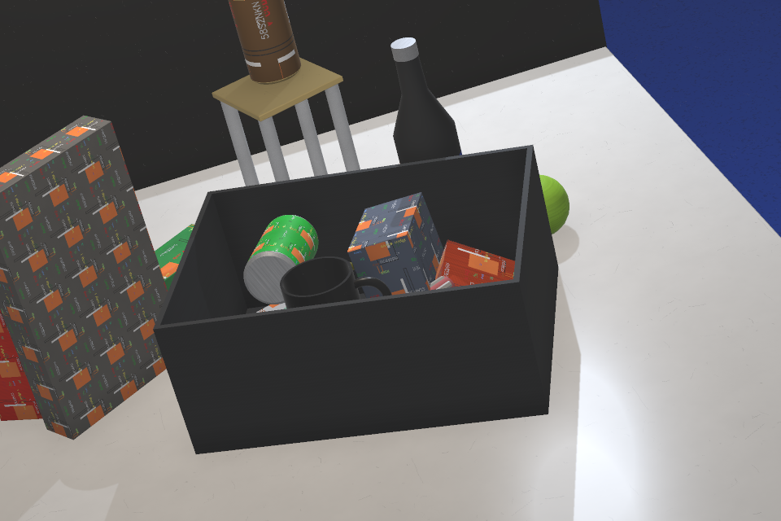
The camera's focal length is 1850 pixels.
<question>Looking at this photo, what's the depth of pixel (52, 239)?</question>
<answer>208 cm.</answer>
<question>Looking at this photo, what's the depth of the can at (279, 256)?</question>
<answer>209 cm.</answer>
<question>Looking at this photo, what's the depth of pixel (160, 306)?</question>
<answer>222 cm.</answer>
<question>Looking at this photo, what's the depth of pixel (178, 307)?</question>
<answer>206 cm.</answer>
<question>Looking at this photo, what's the depth of the box at (78, 276)?</question>
<answer>211 cm.</answer>
<question>Looking at this photo, what's the depth of pixel (70, 217)?</question>
<answer>209 cm.</answer>
